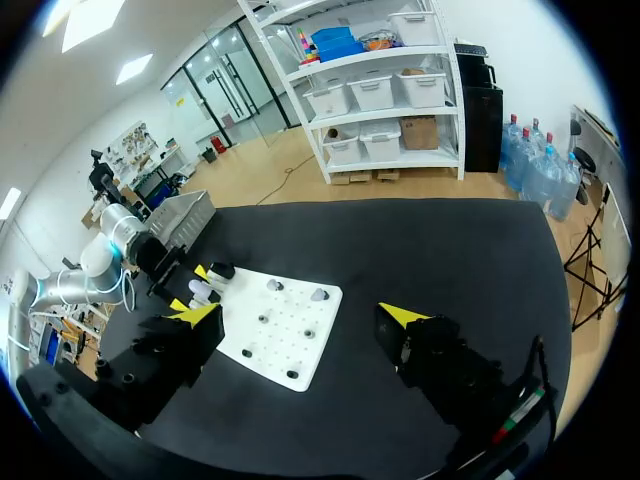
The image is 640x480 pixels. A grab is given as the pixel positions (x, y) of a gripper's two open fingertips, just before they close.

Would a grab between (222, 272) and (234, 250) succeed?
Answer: No

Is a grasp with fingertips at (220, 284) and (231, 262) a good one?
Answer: Yes

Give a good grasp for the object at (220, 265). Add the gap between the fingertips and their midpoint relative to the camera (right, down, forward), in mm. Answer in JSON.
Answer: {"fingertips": [[225, 286], [237, 262]], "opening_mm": 57, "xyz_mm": [-146, 80, 389]}

